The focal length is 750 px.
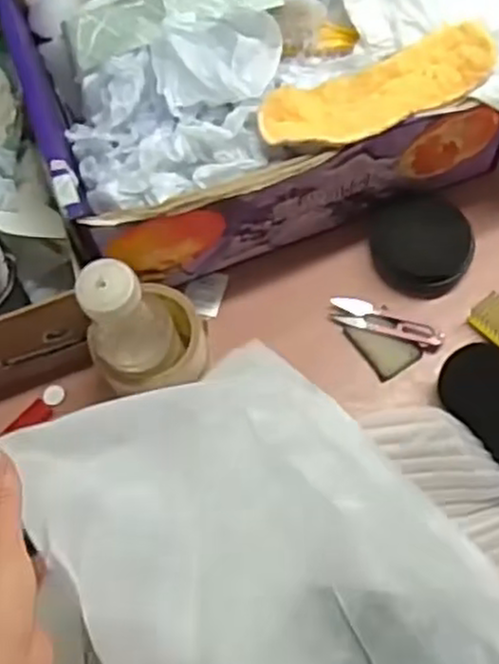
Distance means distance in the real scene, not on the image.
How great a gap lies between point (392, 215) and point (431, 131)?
9.9 centimetres

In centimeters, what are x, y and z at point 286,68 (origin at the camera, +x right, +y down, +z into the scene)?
(3.1, -22.7, 64.0)

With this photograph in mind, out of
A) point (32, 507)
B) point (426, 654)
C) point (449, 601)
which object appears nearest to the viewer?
point (426, 654)

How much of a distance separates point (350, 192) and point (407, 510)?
32.9 cm

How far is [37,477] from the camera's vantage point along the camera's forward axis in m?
0.491

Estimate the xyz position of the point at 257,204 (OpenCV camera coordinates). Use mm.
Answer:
(7, -106, 619)

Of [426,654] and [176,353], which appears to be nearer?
[426,654]

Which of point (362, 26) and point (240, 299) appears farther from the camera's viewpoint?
point (240, 299)

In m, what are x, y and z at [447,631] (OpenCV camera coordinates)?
(0.085, 0.128, 0.325)

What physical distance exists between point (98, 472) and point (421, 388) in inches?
11.66

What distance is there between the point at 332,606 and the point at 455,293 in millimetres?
391

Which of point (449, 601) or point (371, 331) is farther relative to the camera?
point (371, 331)

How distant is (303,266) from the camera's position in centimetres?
71.9

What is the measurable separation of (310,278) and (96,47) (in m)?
0.285

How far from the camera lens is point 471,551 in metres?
0.401

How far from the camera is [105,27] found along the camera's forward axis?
26.39 inches

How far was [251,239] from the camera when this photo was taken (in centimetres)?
67.8

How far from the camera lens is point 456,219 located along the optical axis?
68.5 centimetres

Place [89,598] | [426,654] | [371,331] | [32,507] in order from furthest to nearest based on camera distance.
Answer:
[371,331] > [32,507] > [89,598] > [426,654]

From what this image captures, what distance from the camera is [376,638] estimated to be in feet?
1.090

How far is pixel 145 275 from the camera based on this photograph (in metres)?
0.659

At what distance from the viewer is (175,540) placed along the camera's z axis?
16.54 inches
